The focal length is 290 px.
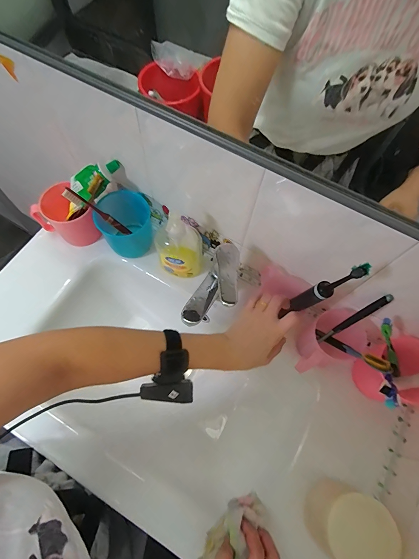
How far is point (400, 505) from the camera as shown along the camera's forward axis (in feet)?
1.35

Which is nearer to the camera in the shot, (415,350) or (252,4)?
(252,4)

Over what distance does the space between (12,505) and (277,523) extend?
0.50 metres

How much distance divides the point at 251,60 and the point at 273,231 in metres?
0.23

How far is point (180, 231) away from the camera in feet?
1.61

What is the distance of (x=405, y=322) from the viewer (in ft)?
1.53

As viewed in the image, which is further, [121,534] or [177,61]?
[177,61]

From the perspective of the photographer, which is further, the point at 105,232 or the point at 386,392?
the point at 105,232

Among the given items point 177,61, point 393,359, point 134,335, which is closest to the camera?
point 134,335

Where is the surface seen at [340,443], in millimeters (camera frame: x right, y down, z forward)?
(247, 314, 539)

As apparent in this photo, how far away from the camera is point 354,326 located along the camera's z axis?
1.654 feet

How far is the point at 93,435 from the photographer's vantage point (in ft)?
1.63

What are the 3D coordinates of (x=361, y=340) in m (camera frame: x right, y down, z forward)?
(0.259, 0.105, 0.495)

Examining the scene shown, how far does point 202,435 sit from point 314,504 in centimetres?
21.1

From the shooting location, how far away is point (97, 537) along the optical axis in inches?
14.75

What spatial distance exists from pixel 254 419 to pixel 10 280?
0.56 metres

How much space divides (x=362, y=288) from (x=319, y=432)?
1.021ft

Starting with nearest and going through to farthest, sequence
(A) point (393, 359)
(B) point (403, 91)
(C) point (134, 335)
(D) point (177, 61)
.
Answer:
(C) point (134, 335) < (B) point (403, 91) < (A) point (393, 359) < (D) point (177, 61)

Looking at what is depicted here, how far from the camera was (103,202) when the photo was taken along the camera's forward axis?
0.56 m

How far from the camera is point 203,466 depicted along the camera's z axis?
0.51m

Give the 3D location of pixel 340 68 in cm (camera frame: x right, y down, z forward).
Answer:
(17.9, -28.5, 41.7)

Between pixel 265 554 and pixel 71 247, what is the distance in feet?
2.00

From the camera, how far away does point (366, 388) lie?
1.672 feet
